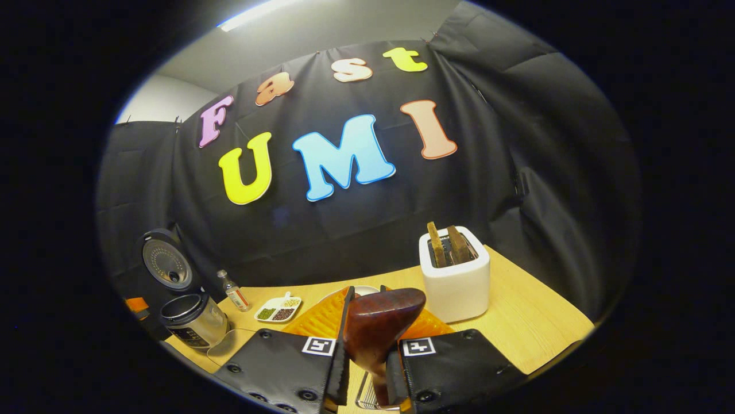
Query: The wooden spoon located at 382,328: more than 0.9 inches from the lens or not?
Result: Yes
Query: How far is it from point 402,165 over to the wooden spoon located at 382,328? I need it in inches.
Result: They're about 25.5 inches apart.
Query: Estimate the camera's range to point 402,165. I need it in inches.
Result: Depth: 25.4 inches.
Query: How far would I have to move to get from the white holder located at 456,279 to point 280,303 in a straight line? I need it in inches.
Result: I get 22.9 inches.
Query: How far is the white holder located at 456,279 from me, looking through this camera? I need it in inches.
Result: 9.9 inches or so.
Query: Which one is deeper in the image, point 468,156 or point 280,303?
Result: point 468,156
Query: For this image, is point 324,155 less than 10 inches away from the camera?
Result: No
